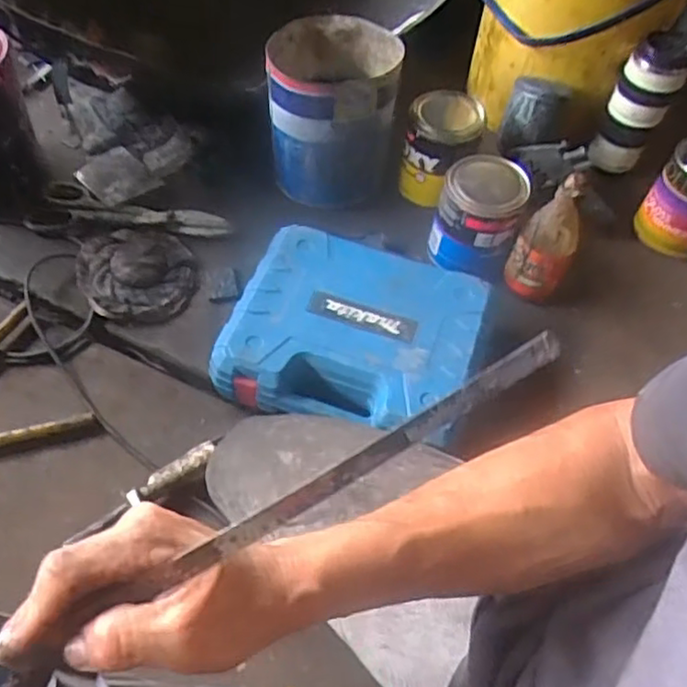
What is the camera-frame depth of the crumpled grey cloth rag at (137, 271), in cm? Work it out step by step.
Opposite edges: (75, 276), (199, 276)
Physical span across the line of sight ≈ 16.2 cm
Span in pixels = 199 − 75 = 124 px
Focal length ≈ 670 px
Distance from the camera = focal length × physical span ÷ span in pixels = 670 × 16.2 ÷ 124 = 87.5 cm
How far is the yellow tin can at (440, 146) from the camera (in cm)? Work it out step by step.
Opposite edges: (452, 90), (432, 208)
Physical span across the line of sight ≈ 16.8 cm
Span in pixels = √((452 − 432)² + (208 − 90)²) = 120 px
Distance from the camera = focal length × physical span ÷ span in pixels = 670 × 16.8 ÷ 120 = 93.8 cm
